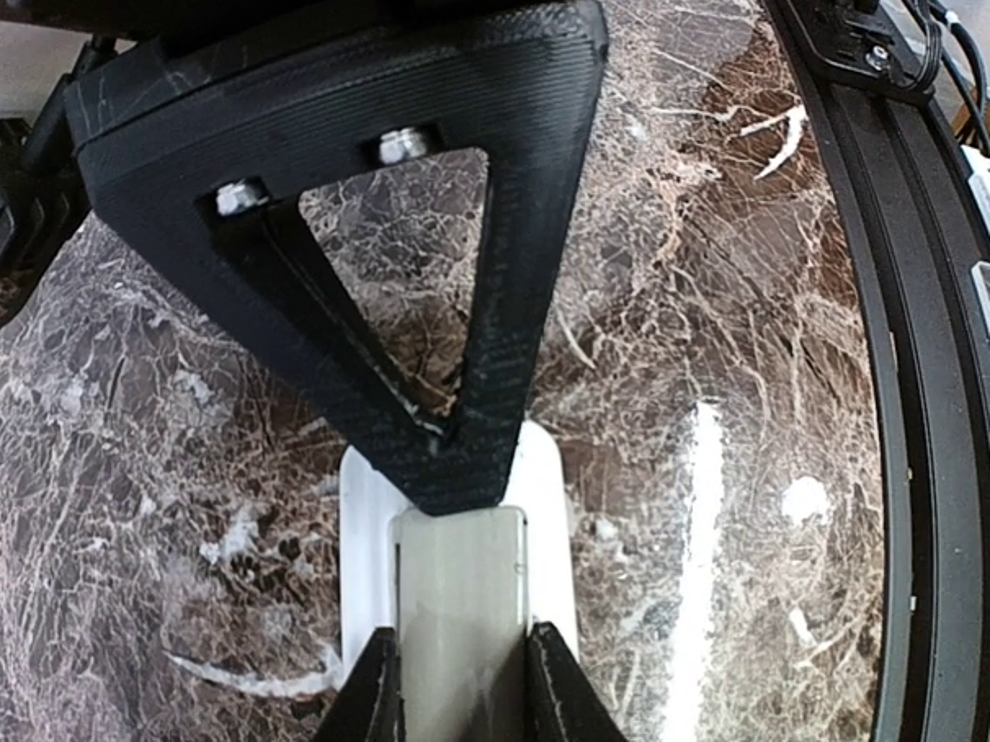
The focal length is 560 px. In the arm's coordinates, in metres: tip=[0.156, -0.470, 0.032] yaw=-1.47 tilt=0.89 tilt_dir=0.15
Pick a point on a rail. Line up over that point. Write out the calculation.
Rail: at (909, 366)
Where the gripper would land: (467, 649)
Offset right in the image: about 0.135 m
Offset up in the image: about 0.060 m
Image right, in the arm's axes = (cos(yaw), sin(yaw)) = (cos(-1.47), sin(-1.47)) = (0.101, -0.995)
Image up, in the arm's axes = (-sin(yaw), cos(yaw)) = (0.995, 0.101)
Move = offset right * image right + offset up * image up = 0.135 * (0.101, -0.995) + 0.060 * (0.995, 0.101) = (0.073, -0.128) m
Goal = tip + move = (0.156, -0.470) + (0.073, -0.128) = (0.229, -0.598) m
Distance to move = sqrt(0.073^2 + (-0.128)^2) = 0.147 m
Lined up to begin with (within 0.02 m)? 0.147 >= 0.02, so no
